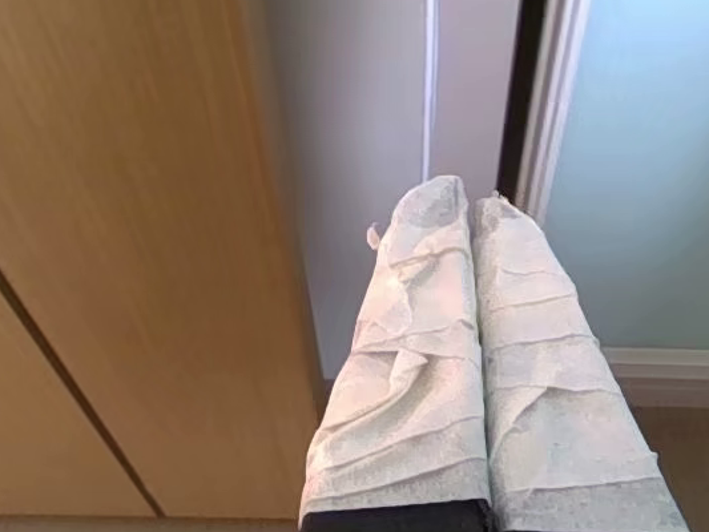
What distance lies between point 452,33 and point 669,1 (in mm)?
121

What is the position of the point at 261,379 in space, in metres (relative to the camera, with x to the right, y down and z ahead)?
(-0.057, 0.070, 0.539)

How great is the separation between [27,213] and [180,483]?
33.9cm

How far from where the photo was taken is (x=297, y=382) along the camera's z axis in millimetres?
543

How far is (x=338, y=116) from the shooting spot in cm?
51.5

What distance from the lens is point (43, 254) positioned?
42.7cm

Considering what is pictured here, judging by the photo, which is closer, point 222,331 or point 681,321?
point 222,331

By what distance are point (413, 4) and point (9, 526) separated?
1.977 feet

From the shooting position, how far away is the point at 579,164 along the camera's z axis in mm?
588

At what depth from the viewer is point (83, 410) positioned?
566 mm

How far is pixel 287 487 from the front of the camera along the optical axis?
2.280ft

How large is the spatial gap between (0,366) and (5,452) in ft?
0.429

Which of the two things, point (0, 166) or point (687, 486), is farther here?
point (687, 486)

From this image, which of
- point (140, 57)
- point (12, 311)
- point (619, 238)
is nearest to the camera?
point (140, 57)

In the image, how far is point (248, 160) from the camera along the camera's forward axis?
37.3cm

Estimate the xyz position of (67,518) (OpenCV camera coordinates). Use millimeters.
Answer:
(-258, 227, 789)

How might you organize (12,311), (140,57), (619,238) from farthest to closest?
(619,238) → (12,311) → (140,57)

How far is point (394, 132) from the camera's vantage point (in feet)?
1.732

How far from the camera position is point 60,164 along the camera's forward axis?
0.374 meters

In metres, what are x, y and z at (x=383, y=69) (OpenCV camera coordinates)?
(0.017, -0.110, 0.485)

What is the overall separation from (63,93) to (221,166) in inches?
2.80

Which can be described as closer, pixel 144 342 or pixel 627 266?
pixel 144 342

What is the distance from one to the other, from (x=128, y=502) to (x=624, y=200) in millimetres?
456
